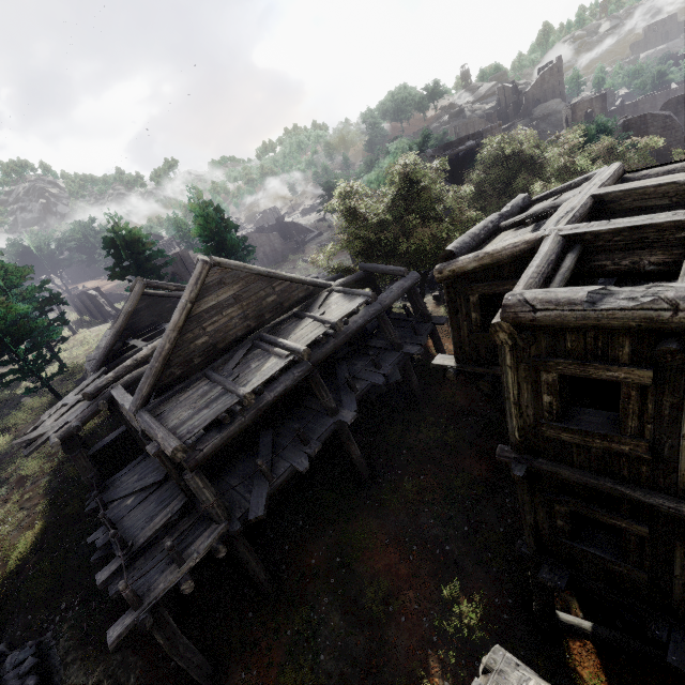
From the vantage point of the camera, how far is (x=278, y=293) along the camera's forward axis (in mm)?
13133

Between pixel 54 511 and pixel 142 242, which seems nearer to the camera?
pixel 54 511

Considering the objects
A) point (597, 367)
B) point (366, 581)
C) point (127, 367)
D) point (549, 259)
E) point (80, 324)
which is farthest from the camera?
point (80, 324)

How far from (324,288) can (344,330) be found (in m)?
3.01

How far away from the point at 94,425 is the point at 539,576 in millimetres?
23529

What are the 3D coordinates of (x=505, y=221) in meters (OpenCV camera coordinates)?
(4.33, -3.22, 9.09)

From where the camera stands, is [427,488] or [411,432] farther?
[411,432]

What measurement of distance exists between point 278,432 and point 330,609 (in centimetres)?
539

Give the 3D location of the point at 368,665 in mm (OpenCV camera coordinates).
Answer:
(669, 8237, 8742)

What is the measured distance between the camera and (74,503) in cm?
1518

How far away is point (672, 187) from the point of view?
243 inches

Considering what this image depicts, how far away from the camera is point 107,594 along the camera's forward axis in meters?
11.7

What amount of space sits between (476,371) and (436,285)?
1793cm

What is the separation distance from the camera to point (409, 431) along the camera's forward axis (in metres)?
14.0

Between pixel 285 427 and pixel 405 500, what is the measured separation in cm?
490

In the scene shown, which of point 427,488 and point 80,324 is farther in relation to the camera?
point 80,324

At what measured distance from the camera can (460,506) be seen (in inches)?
445

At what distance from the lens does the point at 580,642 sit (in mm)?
8266

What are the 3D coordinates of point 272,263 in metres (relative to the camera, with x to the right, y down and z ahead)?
(-11.48, -12.88, 56.09)

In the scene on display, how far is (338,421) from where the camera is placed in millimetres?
11625

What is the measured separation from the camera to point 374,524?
11500 mm

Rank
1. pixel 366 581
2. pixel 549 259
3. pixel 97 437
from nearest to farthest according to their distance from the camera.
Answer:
pixel 549 259, pixel 366 581, pixel 97 437

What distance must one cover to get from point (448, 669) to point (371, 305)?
35.4 feet
